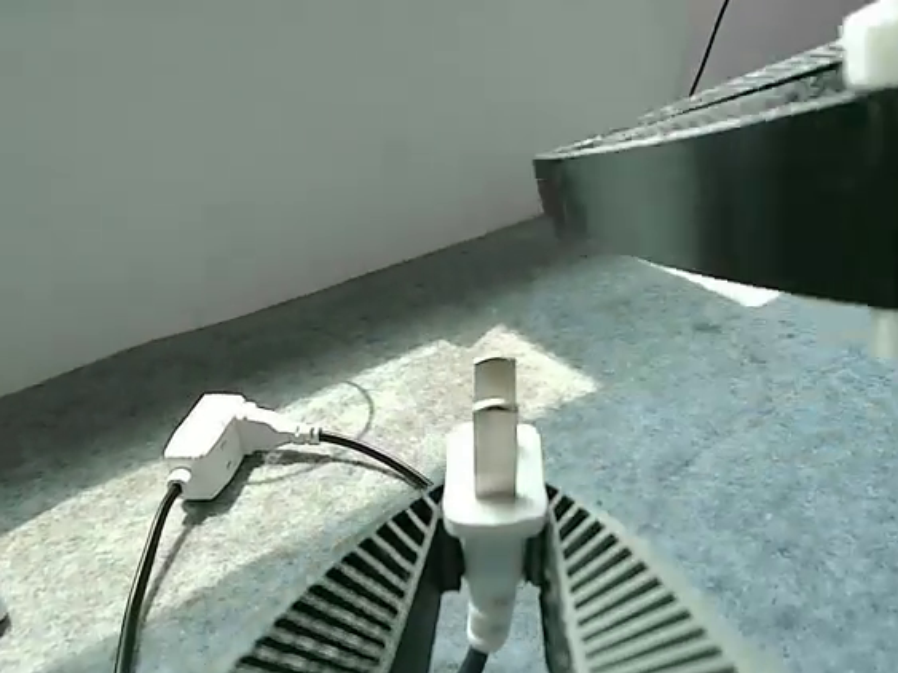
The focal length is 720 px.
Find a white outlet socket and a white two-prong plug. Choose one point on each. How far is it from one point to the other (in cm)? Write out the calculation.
White outlet socket: at (209, 448), depth ≈ 31.2 cm
White two-prong plug: at (496, 463), depth ≈ 11.6 cm
Gap in the image plane ≈ 12.8 cm
Depth gap = 31.2 − 11.6 = 19.6 cm
Distance = √(gap in the image plane² + depth gap²) = √(12.8² + 19.6²) = 23.4 cm
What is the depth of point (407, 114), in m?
0.486
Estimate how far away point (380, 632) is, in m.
0.092
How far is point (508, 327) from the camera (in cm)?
44.5
